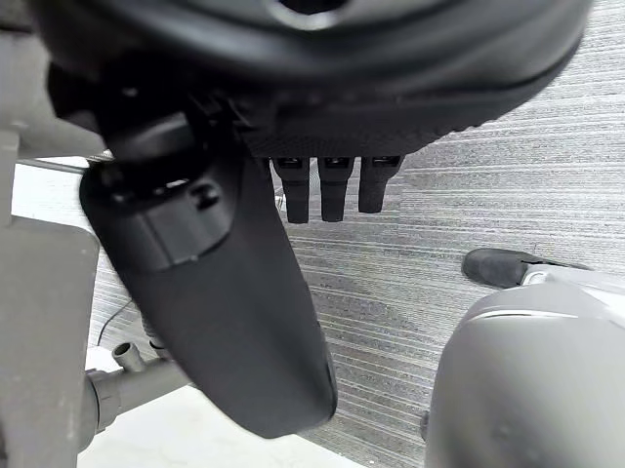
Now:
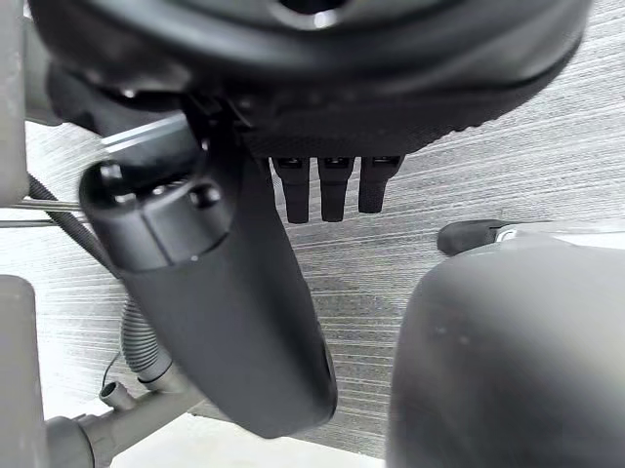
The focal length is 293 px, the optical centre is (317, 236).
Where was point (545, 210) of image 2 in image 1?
[581, 253]
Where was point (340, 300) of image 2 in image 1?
[350, 302]
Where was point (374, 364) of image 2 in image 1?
[372, 371]
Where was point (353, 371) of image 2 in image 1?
[349, 374]
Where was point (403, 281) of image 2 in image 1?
[419, 296]
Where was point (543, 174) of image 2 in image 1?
[587, 216]
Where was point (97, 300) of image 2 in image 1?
hidden
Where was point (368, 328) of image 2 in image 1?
[373, 335]
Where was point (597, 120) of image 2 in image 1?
out of view
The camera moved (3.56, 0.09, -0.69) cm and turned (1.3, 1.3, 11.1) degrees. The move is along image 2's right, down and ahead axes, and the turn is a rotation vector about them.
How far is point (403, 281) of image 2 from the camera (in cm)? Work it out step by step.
Same point in image 1: (419, 296)
Lens distortion: small
With the camera's turn undone = (419, 296) rotated by (-1.3, -1.3, -11.1) degrees = (422, 282)
Parallax in x = 422 − 403 = 19 px
Pixels from centre = 422 − 317 = 105 px
Depth = (focal length × move right − pixels from centre × move ahead) ÷ parallax = (293 × 3.56 − 105 × (-0.69)) ÷ 19 = (1043.08 − (-72.45)) ÷ 19 = 1115.53 ÷ 19 = 58.7 cm
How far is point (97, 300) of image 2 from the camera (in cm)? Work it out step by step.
Same point in image 1: hidden, so can't triangulate
Depth ≈ 95.8 cm
